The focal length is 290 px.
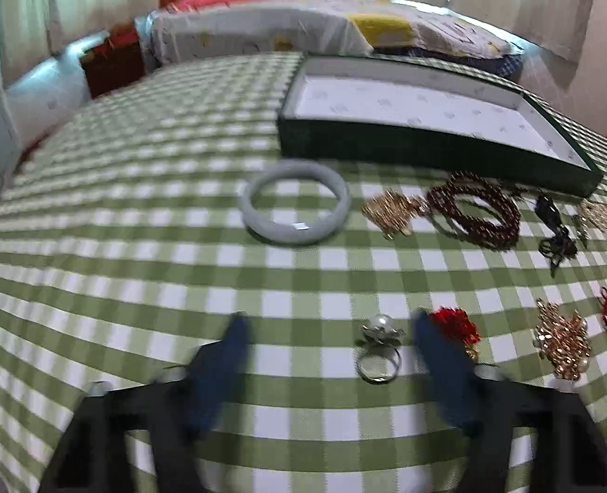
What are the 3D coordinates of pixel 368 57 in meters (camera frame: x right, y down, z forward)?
(0.078, -0.246, 0.308)

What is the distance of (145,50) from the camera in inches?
61.64

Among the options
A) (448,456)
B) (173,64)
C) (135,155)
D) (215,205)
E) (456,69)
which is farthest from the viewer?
(173,64)

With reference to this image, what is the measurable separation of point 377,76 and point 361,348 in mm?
344

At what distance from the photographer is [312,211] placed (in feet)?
0.58

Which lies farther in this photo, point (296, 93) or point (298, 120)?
point (296, 93)

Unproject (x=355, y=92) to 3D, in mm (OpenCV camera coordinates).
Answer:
(57, -178, 295)

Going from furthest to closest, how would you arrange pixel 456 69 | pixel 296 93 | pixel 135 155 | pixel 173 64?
pixel 173 64, pixel 456 69, pixel 296 93, pixel 135 155

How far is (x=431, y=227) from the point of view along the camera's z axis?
0.545 ft

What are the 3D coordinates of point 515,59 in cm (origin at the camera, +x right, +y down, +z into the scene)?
(112.3, -103.5, 98.5)

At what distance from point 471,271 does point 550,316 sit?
0.203 feet

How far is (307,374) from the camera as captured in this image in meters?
0.12

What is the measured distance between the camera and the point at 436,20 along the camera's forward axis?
2.679 ft

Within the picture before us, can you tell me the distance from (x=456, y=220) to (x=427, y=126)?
13.9 cm

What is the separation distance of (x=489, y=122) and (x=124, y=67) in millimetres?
2136

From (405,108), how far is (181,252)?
264 mm

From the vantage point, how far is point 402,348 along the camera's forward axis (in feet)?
0.40

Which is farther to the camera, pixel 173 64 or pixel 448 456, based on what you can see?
pixel 173 64

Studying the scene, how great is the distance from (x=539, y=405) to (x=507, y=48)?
1728mm

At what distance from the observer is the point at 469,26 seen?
94.0 centimetres

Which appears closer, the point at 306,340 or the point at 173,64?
the point at 306,340

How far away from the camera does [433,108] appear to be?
10.95 inches

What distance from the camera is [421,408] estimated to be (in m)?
0.10
